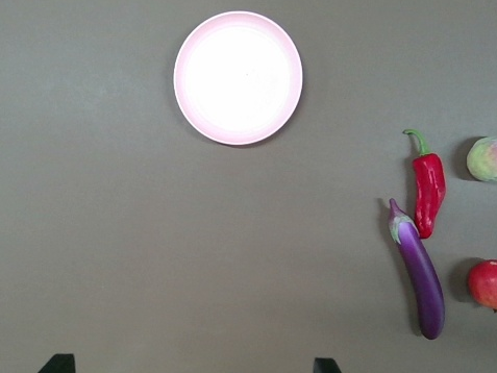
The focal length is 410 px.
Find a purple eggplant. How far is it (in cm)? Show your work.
Position in the image: (421, 271)
Edges: (400, 209), (439, 335)
Span in the image = √((439 - 400)² + (335 - 209)²) = 132 px
True span ≈ 22.5 cm
Depth = focal length · true span / span in the image = 410 · 22.5 / 132 = 69.9 cm
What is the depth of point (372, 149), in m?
0.655
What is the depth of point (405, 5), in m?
0.620
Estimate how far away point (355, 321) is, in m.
0.701
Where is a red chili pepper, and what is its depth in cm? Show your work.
Position in the image: (430, 184)
Edges: (421, 135), (433, 227)
Span in the image = √((433 - 421)² + (227 - 135)²) = 93 px
True span ≈ 14.7 cm
Depth = focal length · true span / span in the image = 410 · 14.7 / 93 = 64.8 cm
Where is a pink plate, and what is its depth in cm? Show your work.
Position in the image: (239, 67)
Edges: (238, 11), (238, 144)
Span in the image = 144 - 11 = 133 px
True span ≈ 19.7 cm
Depth = focal length · true span / span in the image = 410 · 19.7 / 133 = 60.7 cm
